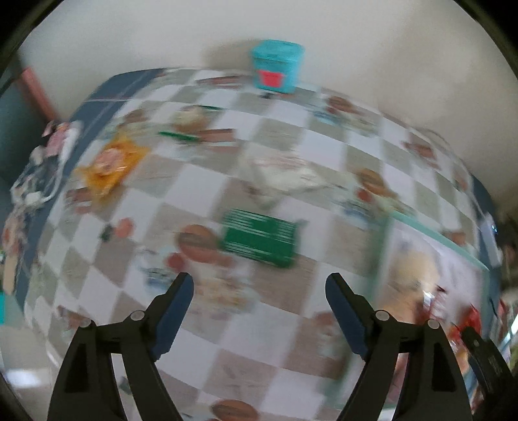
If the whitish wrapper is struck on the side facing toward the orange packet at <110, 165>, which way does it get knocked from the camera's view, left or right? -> right
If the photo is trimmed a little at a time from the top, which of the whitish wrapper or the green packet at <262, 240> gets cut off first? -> the whitish wrapper
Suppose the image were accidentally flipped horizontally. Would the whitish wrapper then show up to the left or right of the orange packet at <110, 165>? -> left
